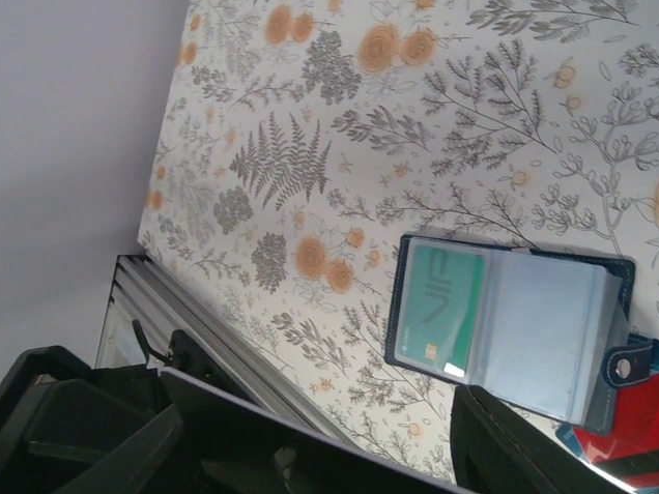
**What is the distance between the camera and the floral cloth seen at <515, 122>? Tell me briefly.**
It's about 11.8 inches away.

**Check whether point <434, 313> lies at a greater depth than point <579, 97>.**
yes

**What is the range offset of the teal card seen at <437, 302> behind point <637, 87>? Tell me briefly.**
2.6 inches more distance.

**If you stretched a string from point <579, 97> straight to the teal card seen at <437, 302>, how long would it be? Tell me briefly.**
Around 6.3 inches.

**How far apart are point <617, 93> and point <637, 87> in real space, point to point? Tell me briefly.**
That's roughly 0.4 inches.

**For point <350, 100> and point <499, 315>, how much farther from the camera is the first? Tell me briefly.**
Point <350, 100> sits 4.3 inches further back.

